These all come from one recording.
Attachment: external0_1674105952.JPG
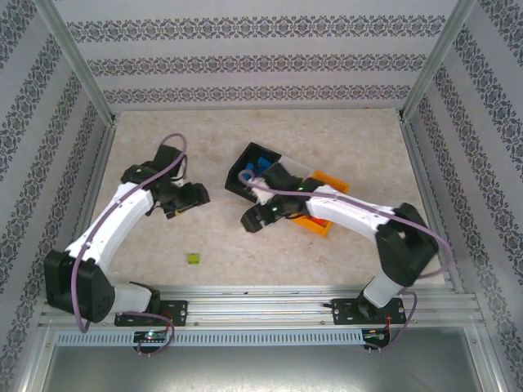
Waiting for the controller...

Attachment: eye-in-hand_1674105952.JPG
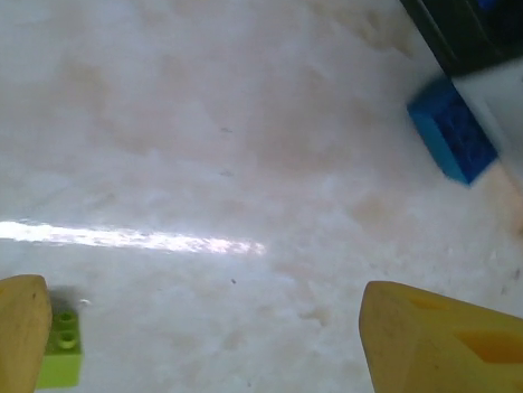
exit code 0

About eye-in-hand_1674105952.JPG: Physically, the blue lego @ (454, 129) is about 6.6 cm in length.
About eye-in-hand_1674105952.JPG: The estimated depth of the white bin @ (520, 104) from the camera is 24.4 cm.
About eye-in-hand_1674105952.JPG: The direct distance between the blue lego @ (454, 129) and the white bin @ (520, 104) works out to 3.6 cm.
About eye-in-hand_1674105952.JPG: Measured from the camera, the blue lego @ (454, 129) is 26.3 cm away.
